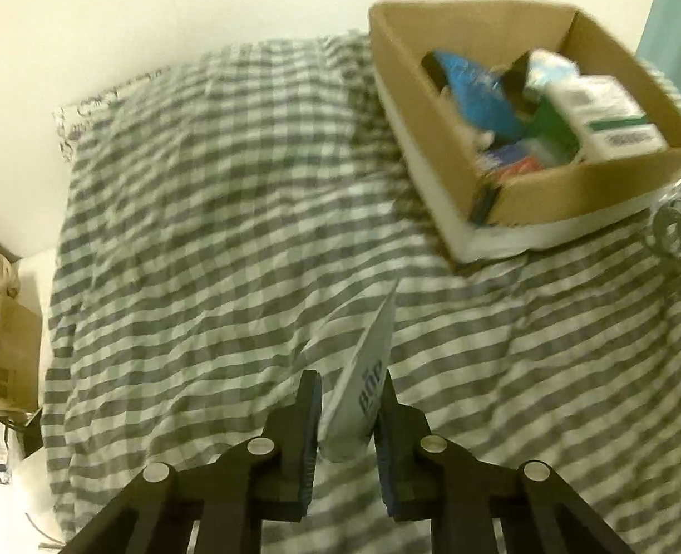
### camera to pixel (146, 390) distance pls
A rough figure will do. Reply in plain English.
The depth of pixel (146, 390) is 158 millimetres.

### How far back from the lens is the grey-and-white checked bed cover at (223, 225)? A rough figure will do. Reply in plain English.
The camera is separated from the grey-and-white checked bed cover at (223, 225) by 206 millimetres.

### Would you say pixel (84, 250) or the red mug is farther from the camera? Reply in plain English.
I can't tell, because I don't see any red mug.

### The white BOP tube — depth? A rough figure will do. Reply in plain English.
Measured from the camera, the white BOP tube is 87 millimetres away.

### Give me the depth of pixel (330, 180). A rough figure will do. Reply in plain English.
From the lens, pixel (330, 180) is about 215 millimetres away.

